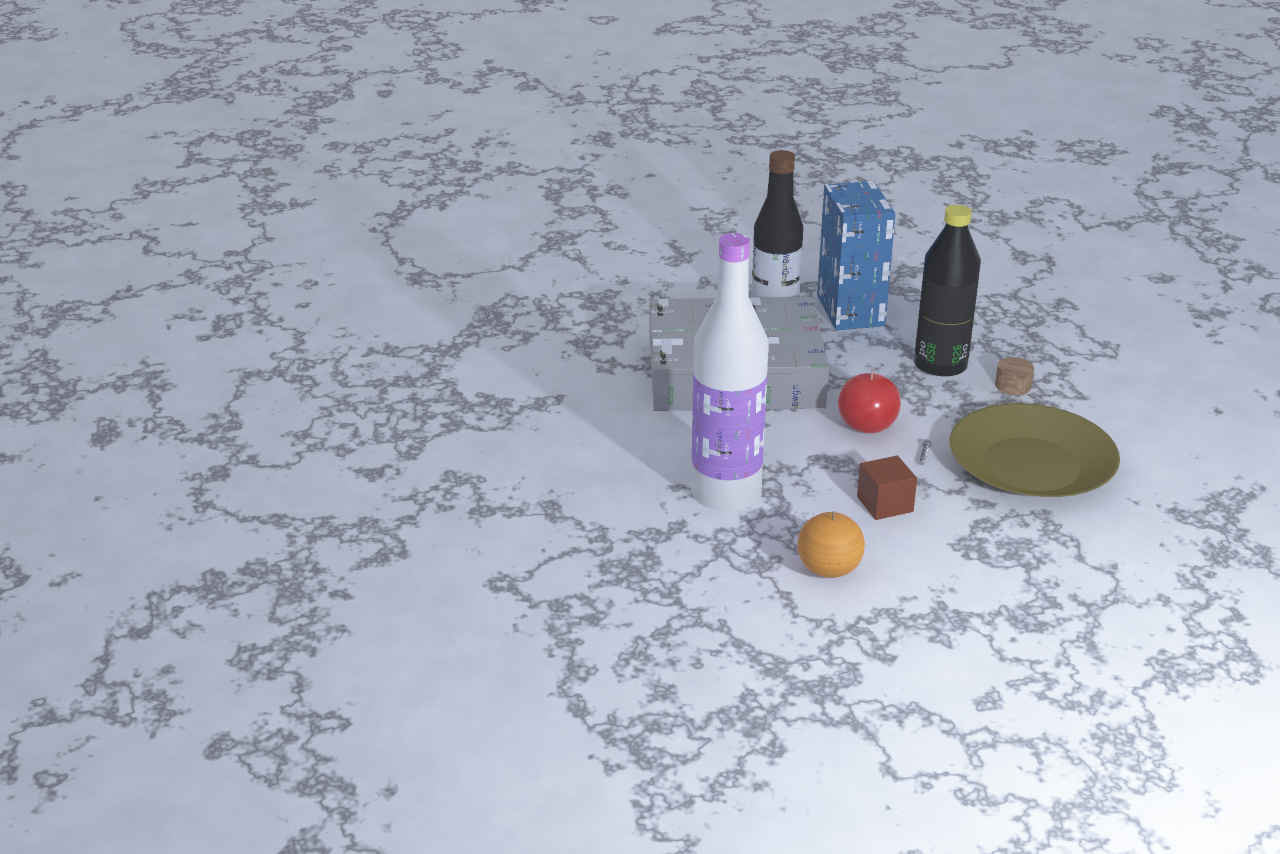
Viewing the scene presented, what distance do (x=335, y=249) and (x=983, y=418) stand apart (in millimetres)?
926

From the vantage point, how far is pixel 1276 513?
5.623 ft

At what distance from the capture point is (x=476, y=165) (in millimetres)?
2455

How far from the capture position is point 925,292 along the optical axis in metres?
1.905

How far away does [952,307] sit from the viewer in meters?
1.893

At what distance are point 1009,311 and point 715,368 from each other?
0.607 m

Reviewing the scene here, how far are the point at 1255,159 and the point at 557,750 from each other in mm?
1605

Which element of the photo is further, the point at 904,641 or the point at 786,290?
the point at 786,290

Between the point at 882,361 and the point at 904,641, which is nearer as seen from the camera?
the point at 904,641

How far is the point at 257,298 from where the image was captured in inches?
83.09

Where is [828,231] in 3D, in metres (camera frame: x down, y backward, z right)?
(-0.244, -2.026, 0.235)

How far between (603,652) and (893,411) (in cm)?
48.1

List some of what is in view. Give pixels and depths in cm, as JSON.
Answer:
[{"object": "cylinder", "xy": [1014, 376], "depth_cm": 189.6}, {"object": "box", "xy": [855, 255], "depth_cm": 198.1}]

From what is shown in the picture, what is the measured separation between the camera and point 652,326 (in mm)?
1932

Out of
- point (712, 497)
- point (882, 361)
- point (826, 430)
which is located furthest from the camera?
point (882, 361)

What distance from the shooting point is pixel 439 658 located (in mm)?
1526

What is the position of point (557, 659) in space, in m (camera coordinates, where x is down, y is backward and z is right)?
(0.218, -1.525, -0.078)

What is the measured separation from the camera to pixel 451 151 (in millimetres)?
2499
